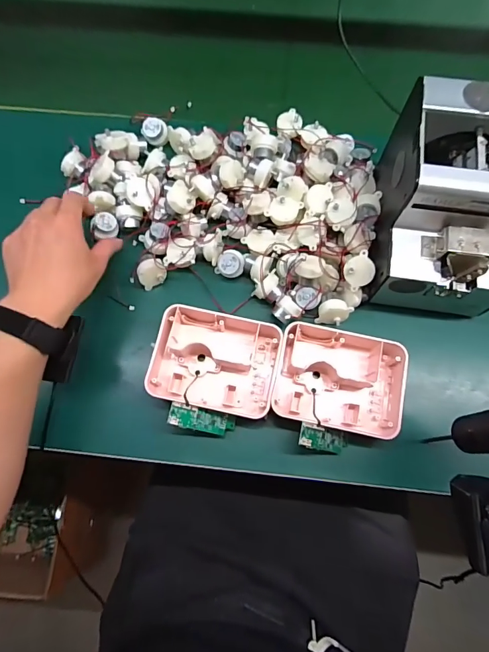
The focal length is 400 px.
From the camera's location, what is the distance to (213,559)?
1.557ft

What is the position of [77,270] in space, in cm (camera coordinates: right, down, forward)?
(-16.2, -5.4, 38.6)

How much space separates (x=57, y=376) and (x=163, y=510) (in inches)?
8.27

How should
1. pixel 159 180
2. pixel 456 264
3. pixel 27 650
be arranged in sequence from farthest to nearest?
pixel 27 650 > pixel 159 180 > pixel 456 264

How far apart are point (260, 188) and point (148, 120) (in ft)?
0.562

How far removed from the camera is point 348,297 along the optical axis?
0.439 meters

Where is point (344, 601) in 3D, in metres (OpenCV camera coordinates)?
(0.120, 0.330, 0.475)

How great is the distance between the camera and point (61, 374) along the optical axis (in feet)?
1.304

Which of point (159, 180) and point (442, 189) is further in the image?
point (159, 180)

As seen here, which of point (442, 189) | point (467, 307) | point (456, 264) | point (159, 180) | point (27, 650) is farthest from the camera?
point (27, 650)

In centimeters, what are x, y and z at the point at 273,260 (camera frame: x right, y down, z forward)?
(3.3, -7.5, 45.8)

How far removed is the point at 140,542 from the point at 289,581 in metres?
0.186

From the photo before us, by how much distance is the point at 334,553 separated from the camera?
1.657 ft

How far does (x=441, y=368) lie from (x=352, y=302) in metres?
0.124

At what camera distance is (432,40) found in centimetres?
88.5

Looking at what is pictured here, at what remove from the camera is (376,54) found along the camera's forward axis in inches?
37.06

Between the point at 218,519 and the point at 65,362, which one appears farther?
the point at 218,519

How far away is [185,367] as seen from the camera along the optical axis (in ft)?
1.438

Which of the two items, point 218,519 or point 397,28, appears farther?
point 397,28

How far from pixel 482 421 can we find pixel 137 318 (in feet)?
1.227

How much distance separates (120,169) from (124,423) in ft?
1.003

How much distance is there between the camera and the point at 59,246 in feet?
1.236

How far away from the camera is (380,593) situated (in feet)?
1.636
